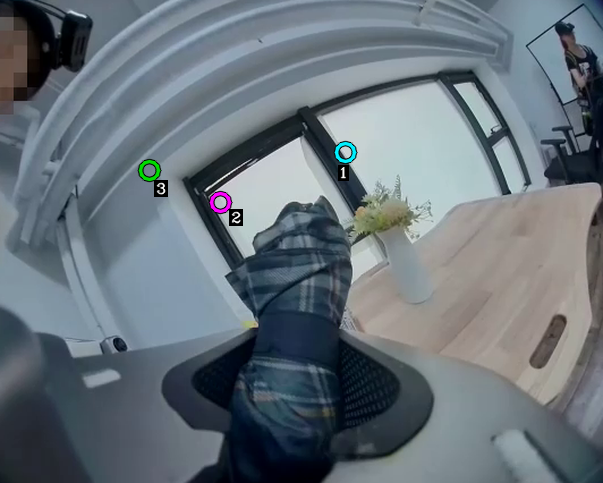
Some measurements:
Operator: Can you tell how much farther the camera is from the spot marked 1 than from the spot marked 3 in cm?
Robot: around 35.8 centimeters
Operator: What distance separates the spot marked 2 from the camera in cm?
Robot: around 104.5 centimeters
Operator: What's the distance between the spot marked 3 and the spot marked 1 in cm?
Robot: around 117.6 centimeters
